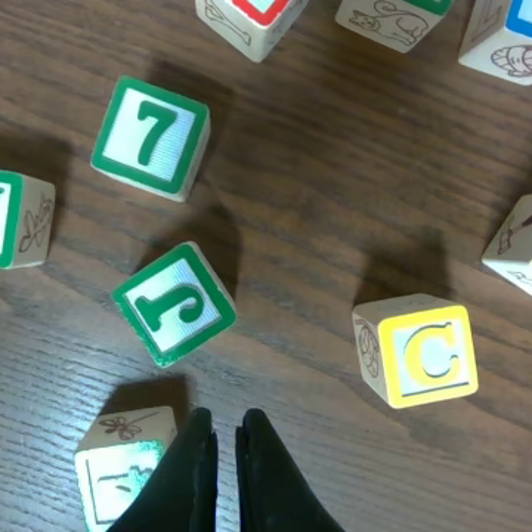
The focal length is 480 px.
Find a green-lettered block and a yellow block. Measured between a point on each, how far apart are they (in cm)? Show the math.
Green-lettered block: pixel (172, 300), depth ≈ 15.1 cm
Yellow block: pixel (424, 333), depth ≈ 15.3 cm
Offset across the image ≈ 8.1 cm
Depth offset = 15.3 - 15.1 = 0.2 cm
Distance = sqrt(offset across the image^2 + depth offset^2) = sqrt(8.1^2 + 0.2^2) = 8.1 cm
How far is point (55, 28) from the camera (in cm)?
17.6
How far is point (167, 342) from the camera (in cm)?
15.2
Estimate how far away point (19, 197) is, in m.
0.149
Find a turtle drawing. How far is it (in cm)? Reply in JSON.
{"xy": [523, 59], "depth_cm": 16.0}
